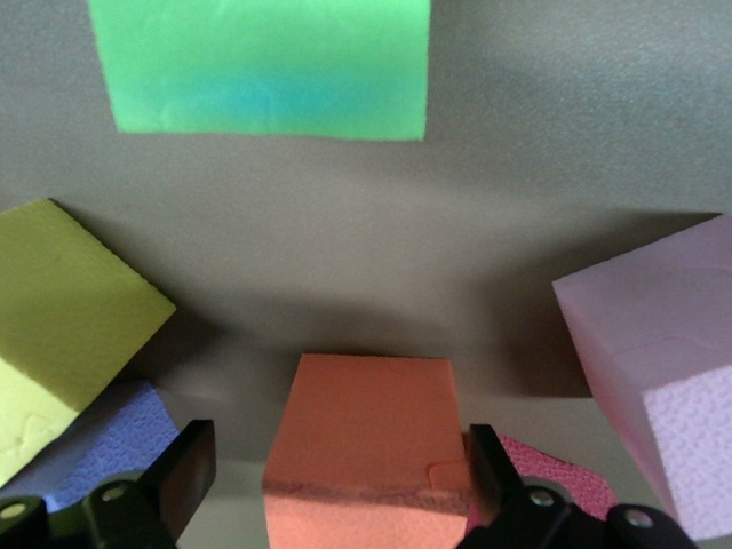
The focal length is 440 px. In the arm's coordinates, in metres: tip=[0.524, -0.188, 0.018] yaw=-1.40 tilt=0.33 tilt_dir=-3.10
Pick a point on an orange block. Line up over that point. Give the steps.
Orange block: at (366, 439)
Going straight down, the gripper lands at: (341, 446)
Error right in the image ≈ 0.010 m
Error up in the image ≈ 0.022 m
Image right, in the arm's axes = (cos(yaw), sin(yaw)) = (cos(-1.40), sin(-1.40)) = (0.170, -0.985)
Image up, in the arm's axes = (-sin(yaw), cos(yaw)) = (0.985, 0.170)
Move = error right * image right + error up * image up = 0.010 * (0.170, -0.985) + 0.022 * (0.985, 0.170) = (0.023, -0.006) m
Target = tip + move = (0.524, -0.188) + (0.023, -0.006) = (0.547, -0.194) m
Length of the move = sqrt(0.023^2 + (-0.006)^2) = 0.024 m
Lined up before moving (within 0.02 m)? 0.024 >= 0.02, so no
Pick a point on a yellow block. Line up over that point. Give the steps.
Yellow block: at (62, 315)
Going straight down, the gripper lands at: (341, 446)
Error right in the image ≈ -0.081 m
Error up in the image ≈ 0.062 m
Image right, in the arm's axes = (cos(yaw), sin(yaw)) = (cos(-1.40), sin(-1.40)) = (0.170, -0.985)
Image up, in the arm's axes = (-sin(yaw), cos(yaw)) = (0.985, 0.170)
Move = error right * image right + error up * image up = -0.081 * (0.170, -0.985) + 0.062 * (0.985, 0.170) = (0.047, 0.090) m
Target = tip + move = (0.524, -0.188) + (0.047, 0.090) = (0.571, -0.098) m
Length of the move = sqrt(0.047^2 + 0.090^2) = 0.102 m
Lined up before moving (within 0.02 m)? 0.102 >= 0.02, so no
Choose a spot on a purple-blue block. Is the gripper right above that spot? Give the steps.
Purple-blue block: at (104, 439)
Going straight down, the gripper lands at: (341, 446)
Error right in the image ≈ -0.085 m
Error up in the image ≈ 0.008 m
Image right, in the arm's axes = (cos(yaw), sin(yaw)) = (cos(-1.40), sin(-1.40)) = (0.170, -0.985)
Image up, in the arm's axes = (-sin(yaw), cos(yaw)) = (0.985, 0.170)
Move = error right * image right + error up * image up = -0.085 * (0.170, -0.985) + 0.008 * (0.985, 0.170) = (-0.007, 0.085) m
Target = tip + move = (0.524, -0.188) + (-0.007, 0.085) = (0.517, -0.103) m
Length of the move = sqrt((-0.007)^2 + 0.085^2) = 0.085 m
Lined up (within 0.02 m)? 0.085 >= 0.02, so no
